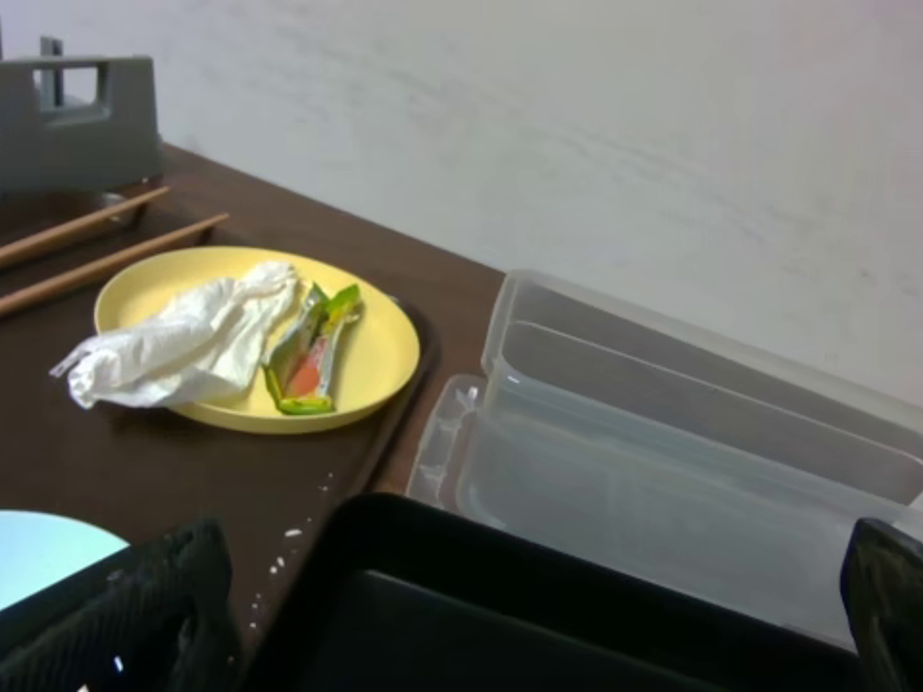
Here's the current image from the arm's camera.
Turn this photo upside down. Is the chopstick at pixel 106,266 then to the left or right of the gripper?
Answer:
Right
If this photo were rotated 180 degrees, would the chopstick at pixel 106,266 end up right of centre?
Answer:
Yes
